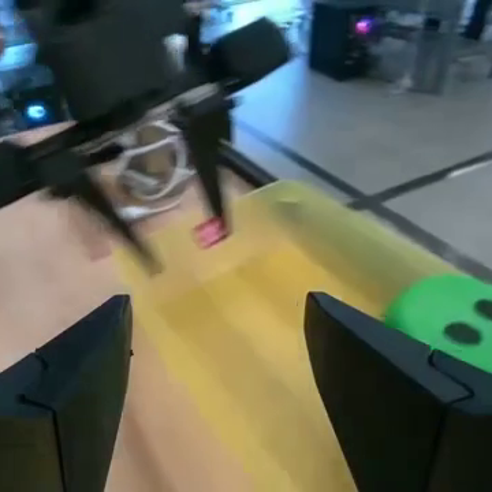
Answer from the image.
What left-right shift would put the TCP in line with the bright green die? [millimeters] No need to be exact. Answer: Taken left-right from the claw, the bright green die is located 138 mm right.
